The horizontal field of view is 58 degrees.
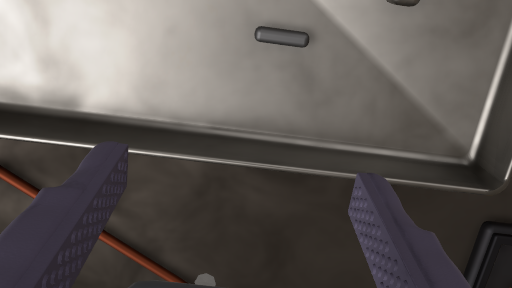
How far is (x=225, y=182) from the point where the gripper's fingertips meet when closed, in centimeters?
19.0

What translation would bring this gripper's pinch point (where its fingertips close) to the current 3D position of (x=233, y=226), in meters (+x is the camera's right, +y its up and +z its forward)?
(-0.013, -0.053, 0.203)

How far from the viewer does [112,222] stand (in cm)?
36.8

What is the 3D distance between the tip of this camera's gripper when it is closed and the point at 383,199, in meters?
0.050

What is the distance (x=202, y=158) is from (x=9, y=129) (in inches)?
4.78

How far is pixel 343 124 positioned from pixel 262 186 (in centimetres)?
7.9

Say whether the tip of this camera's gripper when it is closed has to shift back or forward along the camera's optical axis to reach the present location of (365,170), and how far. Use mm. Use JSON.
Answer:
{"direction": "forward", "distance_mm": 140}

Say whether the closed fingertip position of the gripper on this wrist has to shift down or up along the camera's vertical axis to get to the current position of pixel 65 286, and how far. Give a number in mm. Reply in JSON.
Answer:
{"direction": "down", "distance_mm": 21}

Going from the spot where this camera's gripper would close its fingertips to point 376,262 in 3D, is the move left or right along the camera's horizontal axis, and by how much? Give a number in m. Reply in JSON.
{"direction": "right", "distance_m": 0.040}

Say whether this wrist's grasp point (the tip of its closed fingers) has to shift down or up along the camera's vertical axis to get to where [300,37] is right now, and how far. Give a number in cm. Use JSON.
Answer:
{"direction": "up", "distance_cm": 8.1}

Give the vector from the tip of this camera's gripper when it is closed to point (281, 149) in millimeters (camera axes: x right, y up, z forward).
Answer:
(23, 9, 155)

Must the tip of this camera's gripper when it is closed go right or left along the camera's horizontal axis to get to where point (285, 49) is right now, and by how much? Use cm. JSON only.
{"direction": "right", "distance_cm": 2.5}

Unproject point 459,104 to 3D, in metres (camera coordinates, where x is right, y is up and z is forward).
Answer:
(0.143, 0.028, 0.328)

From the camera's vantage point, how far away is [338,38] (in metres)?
0.310

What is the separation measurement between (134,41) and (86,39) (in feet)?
0.103

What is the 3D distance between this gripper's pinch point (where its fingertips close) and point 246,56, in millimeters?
161

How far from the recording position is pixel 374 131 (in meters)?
0.334

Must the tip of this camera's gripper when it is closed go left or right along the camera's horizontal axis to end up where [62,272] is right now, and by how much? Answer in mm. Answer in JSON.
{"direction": "left", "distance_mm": 39}

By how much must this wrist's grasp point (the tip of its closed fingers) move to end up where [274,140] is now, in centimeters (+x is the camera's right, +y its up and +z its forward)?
(1.8, 1.5, 16.5)

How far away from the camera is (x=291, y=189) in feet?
1.180
